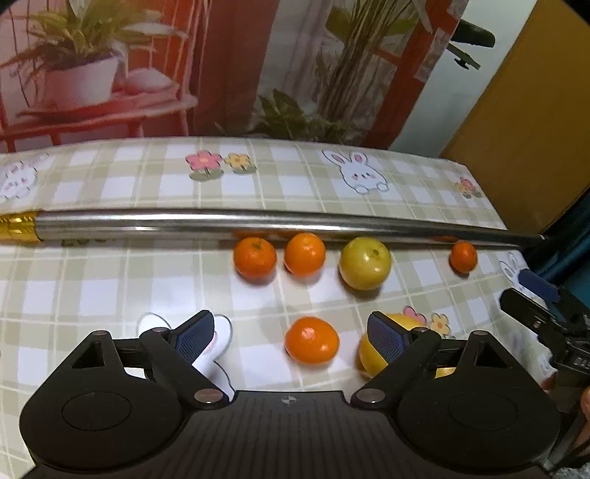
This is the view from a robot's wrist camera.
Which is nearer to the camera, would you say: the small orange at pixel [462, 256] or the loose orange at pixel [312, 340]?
The loose orange

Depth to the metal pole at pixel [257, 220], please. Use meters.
0.218m

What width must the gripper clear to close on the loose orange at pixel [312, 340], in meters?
0.037m

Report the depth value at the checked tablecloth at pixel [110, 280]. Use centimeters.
18.1cm

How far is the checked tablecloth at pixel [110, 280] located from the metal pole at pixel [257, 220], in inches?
5.1in

